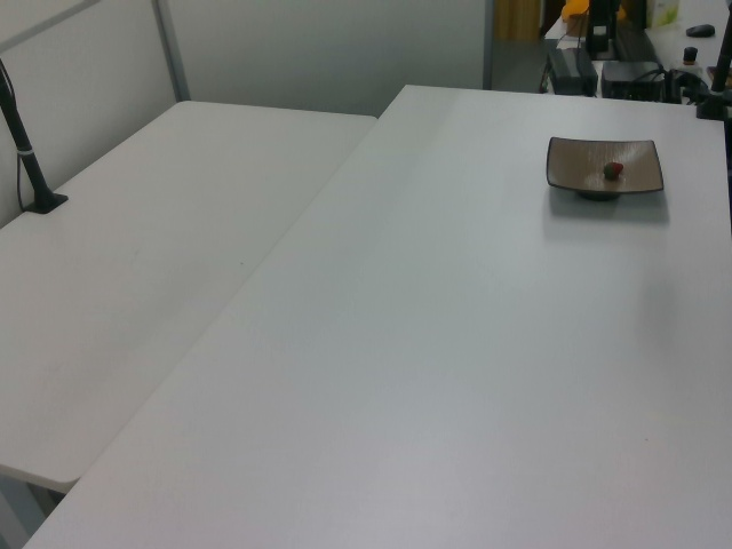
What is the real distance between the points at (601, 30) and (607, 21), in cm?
1.5
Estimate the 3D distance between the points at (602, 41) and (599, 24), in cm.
2.7
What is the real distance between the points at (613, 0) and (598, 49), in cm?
6.7
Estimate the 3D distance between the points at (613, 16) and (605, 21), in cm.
11.8
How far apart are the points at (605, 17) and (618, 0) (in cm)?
10.5
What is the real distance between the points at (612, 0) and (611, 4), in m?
0.005
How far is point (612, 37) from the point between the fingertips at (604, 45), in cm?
4.3
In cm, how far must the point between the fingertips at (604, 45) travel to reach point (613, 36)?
4.4
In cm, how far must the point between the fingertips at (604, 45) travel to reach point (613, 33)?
4.4
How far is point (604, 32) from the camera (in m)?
0.98
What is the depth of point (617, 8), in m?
1.04
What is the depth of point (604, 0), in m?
0.94
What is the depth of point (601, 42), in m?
0.98
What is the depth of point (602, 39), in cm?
98.2
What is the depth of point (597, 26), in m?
0.97
